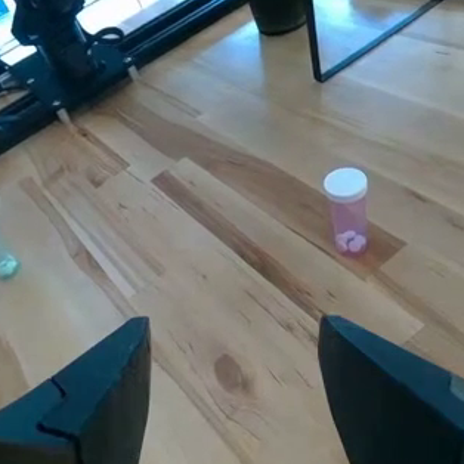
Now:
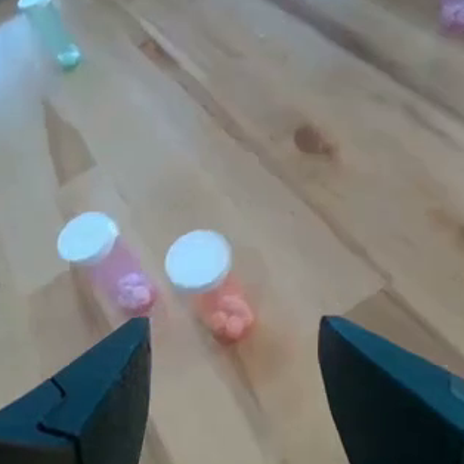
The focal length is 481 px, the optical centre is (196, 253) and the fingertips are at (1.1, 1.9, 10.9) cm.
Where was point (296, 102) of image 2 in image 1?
[215, 326]
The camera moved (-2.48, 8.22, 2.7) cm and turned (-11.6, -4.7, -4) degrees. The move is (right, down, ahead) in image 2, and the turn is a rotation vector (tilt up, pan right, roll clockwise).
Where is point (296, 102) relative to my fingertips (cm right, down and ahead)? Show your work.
In image 1: (215, 326)
Lens distortion: small
Without the rotation = (215, 326) rotated by (11.6, 4.7, 4) degrees = (253, 231)
Disparity in y = 231 − 102 = 129 px
Pixels from centre = 231 − 253 = -22 px
Depth = (focal length × move down − pixels from centre × move ahead) ÷ disparity = (481 × 8.22 − (-22) × 2.7) ÷ 129 = (3953.82 − (-59.4)) ÷ 129 = 4013.22 ÷ 129 = 31.1 cm
Right of the camera = (x − centre x) × depth ÷ focal length = (296 − 196) × 31.1 ÷ 481 = 6.5 cm
Down from the camera = (y − centre y) × depth ÷ focal length = (102 − 253) × 31.1 ÷ 481 = -9.8 cm
From the fingertips = (right, down, depth) − fingertips = (6.5, -9.8, 31.1) − (1.1, 1.9, 10.9) = (5.4, -11.7, 20.2) cm
Between the fingers? no
